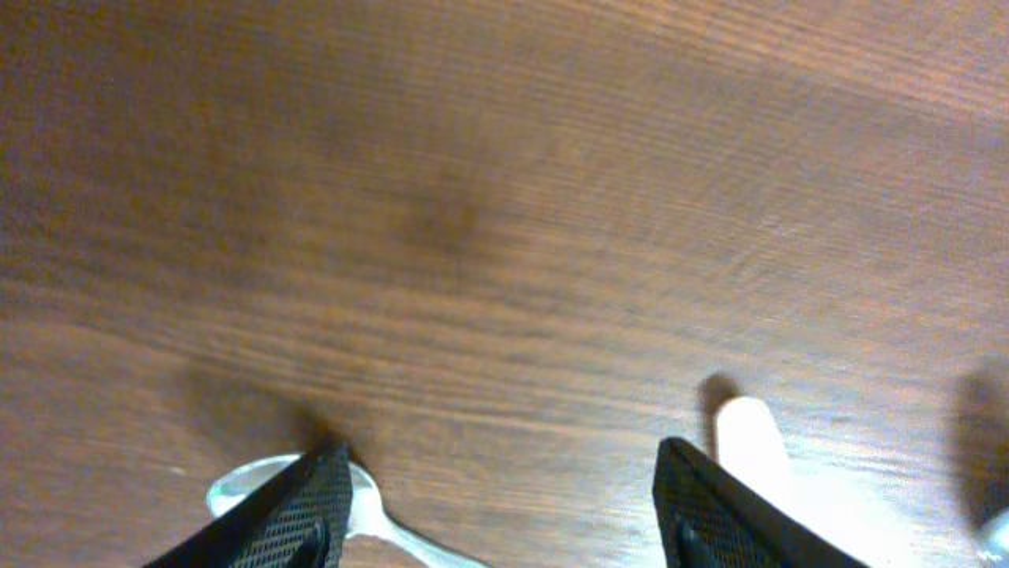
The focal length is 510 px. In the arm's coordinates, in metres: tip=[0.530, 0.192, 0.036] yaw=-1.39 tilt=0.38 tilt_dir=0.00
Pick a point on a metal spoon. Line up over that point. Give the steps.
Metal spoon: at (369, 521)
Going straight down, the gripper lands at: (491, 401)
Offset right in the image ≈ -0.032 m
Offset up in the image ≈ -0.032 m
Image right, in the arm's axes = (cos(yaw), sin(yaw)) = (cos(-1.39), sin(-1.39)) = (0.180, -0.984)
Image up, in the arm's axes = (-sin(yaw), cos(yaw)) = (0.984, 0.180)
Move = offset right × image right + offset up × image up = -0.032 × (0.180, -0.984) + (-0.032) × (0.984, 0.180) = (-0.037, 0.026) m
Target = tip + move = (0.530, 0.192) + (-0.037, 0.026) = (0.493, 0.218) m
Distance to move = √((-0.037)² + 0.026²) = 0.045 m
Lined up to begin with (within 0.02 m)? 0.045 ≥ 0.02, so no
